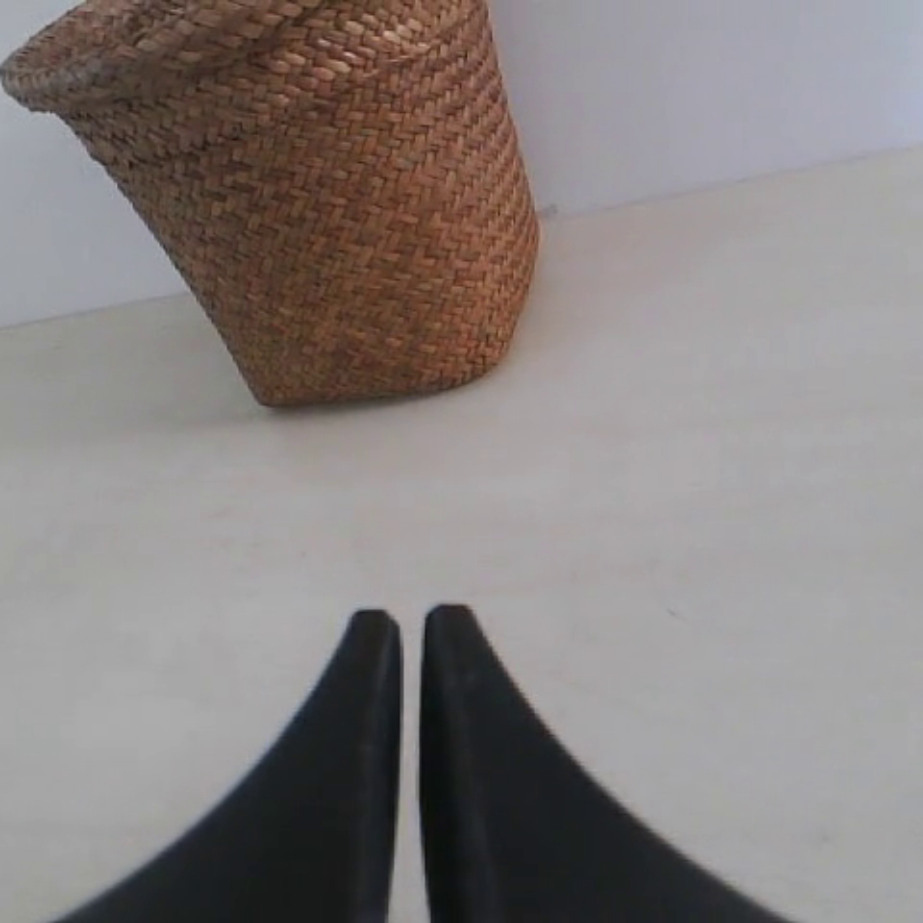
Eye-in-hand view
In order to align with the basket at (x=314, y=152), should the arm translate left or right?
Left
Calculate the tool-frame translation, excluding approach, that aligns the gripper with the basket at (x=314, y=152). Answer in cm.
Left: 4.0 cm, up: 3.6 cm
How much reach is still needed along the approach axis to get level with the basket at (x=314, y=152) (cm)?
About 34.8 cm
